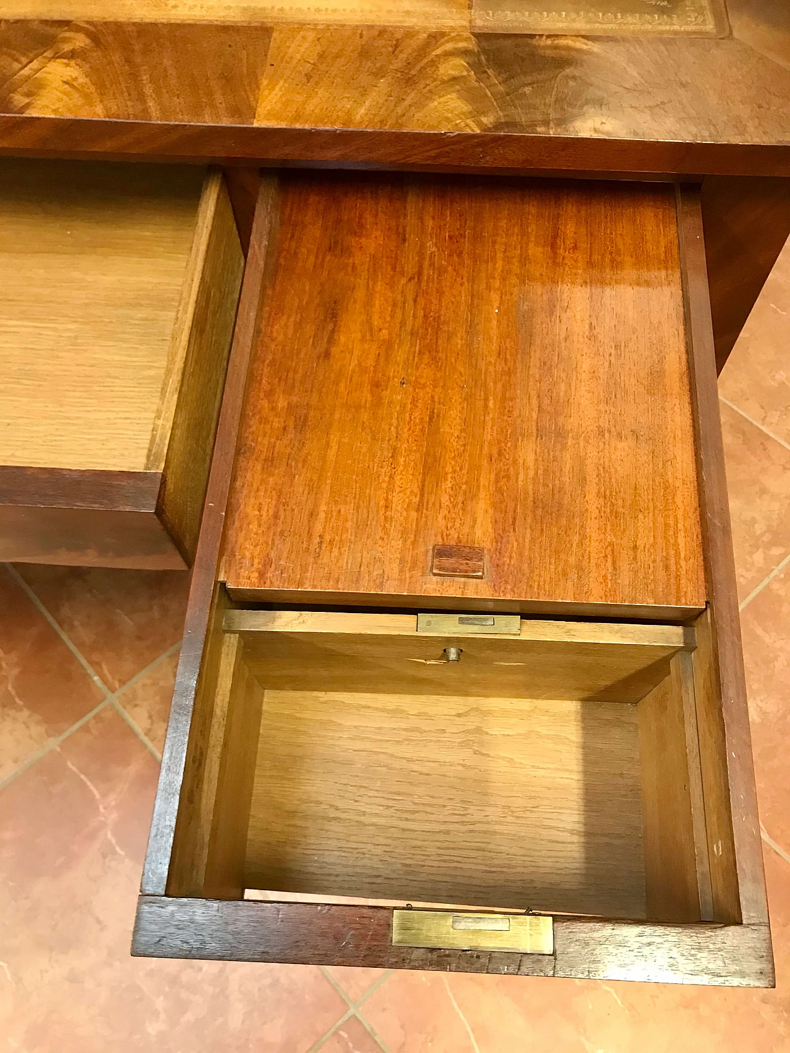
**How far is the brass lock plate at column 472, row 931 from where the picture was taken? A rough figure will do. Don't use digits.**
Five hundred forty-two millimetres

